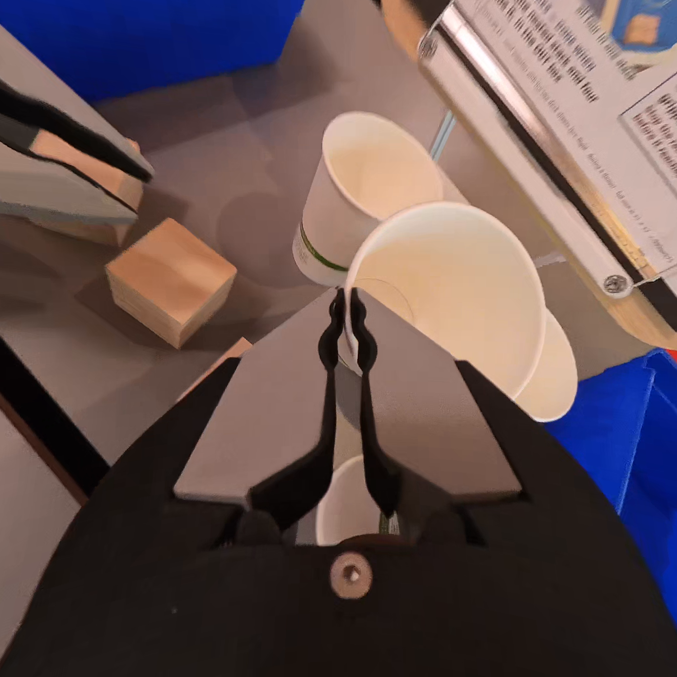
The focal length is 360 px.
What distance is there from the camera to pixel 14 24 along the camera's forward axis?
20.3 centimetres

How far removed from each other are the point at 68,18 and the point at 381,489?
12.41 inches

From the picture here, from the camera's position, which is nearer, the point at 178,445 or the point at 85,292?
the point at 178,445

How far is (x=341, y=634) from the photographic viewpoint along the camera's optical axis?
46 mm

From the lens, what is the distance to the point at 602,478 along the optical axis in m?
0.25

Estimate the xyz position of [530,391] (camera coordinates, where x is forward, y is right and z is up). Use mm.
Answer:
(239, 128, -35)

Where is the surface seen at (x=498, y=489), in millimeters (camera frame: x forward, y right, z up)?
(65, 29, -27)

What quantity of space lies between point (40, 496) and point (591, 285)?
355mm

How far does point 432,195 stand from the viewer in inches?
9.82

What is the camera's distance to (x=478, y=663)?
43 millimetres

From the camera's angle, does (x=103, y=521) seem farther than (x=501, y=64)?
No

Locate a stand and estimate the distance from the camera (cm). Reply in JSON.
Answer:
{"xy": [572, 173], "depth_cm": 22.3}

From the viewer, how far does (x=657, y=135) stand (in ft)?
0.65

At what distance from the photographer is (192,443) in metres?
0.07

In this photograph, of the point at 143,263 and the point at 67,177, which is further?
the point at 143,263

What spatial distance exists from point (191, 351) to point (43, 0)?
0.21 m

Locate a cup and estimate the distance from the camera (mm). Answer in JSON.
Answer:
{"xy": [445, 291], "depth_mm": 184}

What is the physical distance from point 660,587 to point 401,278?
425 millimetres

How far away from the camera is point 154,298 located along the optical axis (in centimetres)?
20.7
